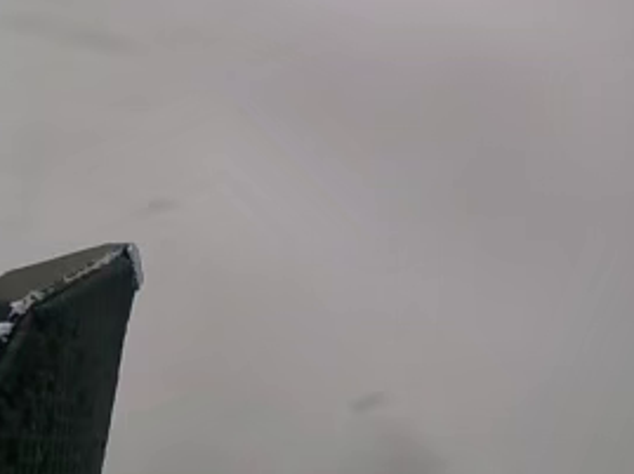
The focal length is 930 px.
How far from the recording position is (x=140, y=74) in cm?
13.2

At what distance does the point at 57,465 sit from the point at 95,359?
0.042ft

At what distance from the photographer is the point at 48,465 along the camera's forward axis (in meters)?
0.08

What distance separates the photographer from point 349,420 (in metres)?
0.12

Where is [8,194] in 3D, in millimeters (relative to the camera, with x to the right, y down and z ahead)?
(-38, -5, 118)

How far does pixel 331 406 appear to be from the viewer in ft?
0.41

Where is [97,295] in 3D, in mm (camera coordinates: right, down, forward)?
(-21, 5, 90)

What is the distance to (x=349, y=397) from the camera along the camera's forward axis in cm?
12.6

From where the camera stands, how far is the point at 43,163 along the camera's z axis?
0.399ft

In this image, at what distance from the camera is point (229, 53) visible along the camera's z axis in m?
0.14

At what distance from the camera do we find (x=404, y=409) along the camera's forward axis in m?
0.13

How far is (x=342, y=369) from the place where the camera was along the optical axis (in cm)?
12.7

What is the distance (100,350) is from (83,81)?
0.05m

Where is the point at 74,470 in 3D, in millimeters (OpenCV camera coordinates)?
(-21, 20, 83)
